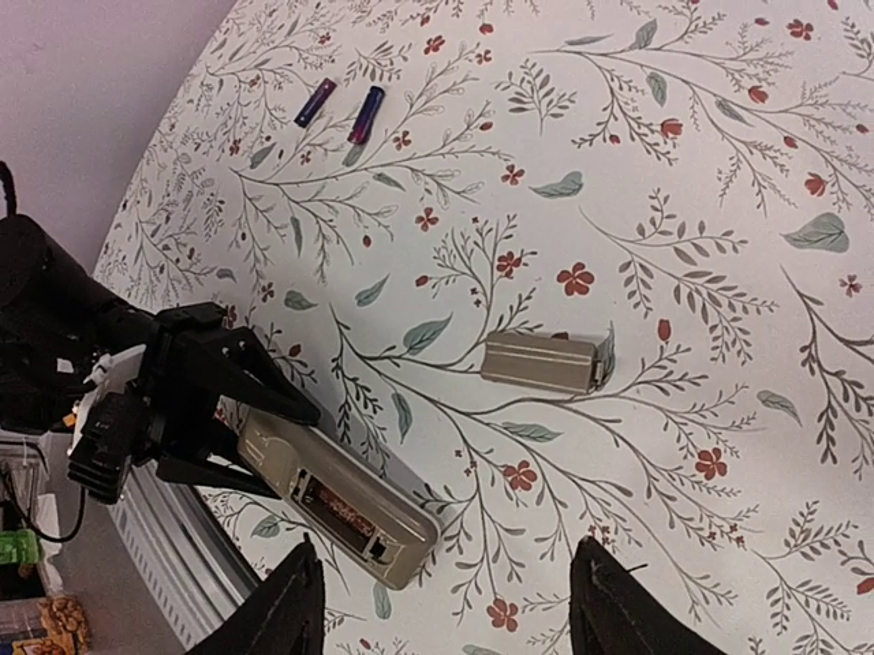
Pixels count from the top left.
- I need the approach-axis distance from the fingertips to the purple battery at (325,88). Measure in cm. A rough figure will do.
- 30 centimeters.
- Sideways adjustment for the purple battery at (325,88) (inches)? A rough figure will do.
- Left by 3 inches.
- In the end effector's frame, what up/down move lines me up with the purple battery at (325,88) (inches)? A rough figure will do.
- Up by 5 inches.
